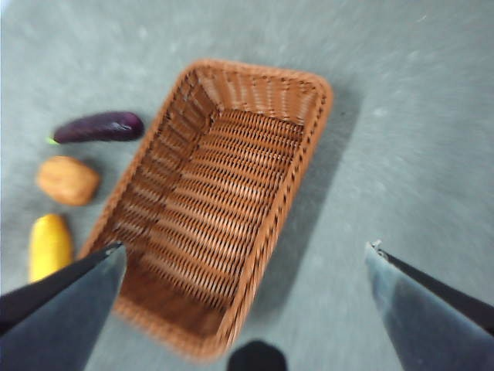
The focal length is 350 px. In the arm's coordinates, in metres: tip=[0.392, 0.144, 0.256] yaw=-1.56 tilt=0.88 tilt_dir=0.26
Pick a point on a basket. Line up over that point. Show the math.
Basket: pixel (215, 201)
Spot straight below the gripper: (320, 319)
Error right in the picture ≈ -0.106 m
Error up in the picture ≈ 0.126 m
Picture right, in the arm's axes = (cos(yaw), sin(yaw)) = (cos(-1.56), sin(-1.56)) = (0.011, -1.000)
Picture up, in the arm's axes = (-sin(yaw), cos(yaw)) = (1.000, 0.011)
Move = error right × picture right + error up × picture up = -0.106 × (0.011, -1.000) + 0.126 × (1.000, 0.011) = (0.125, 0.107) m
Target = tip + move = (0.392, 0.144) + (0.125, 0.107) = (0.517, 0.251) m
Distance to move = √(0.125² + 0.107²) = 0.165 m
Lined up already (within 0.02 m)? 0.165 ≥ 0.02, so no
